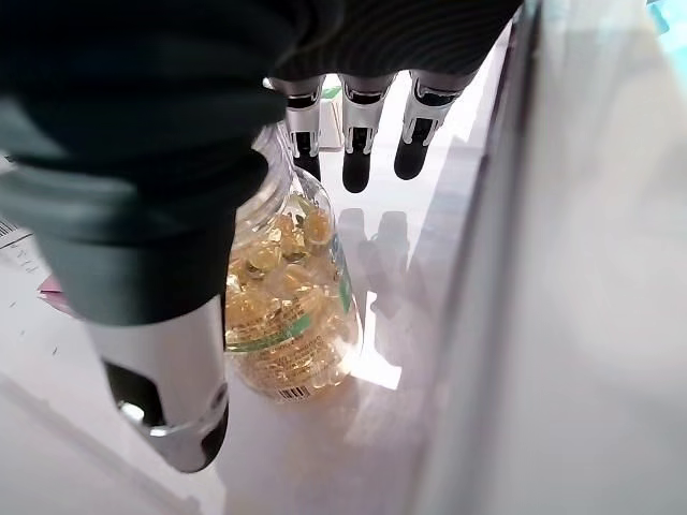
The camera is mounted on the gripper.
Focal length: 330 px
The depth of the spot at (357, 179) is 7 in.
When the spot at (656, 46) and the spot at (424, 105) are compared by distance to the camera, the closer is the spot at (424, 105).
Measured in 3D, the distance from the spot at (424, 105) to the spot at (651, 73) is 12 in.
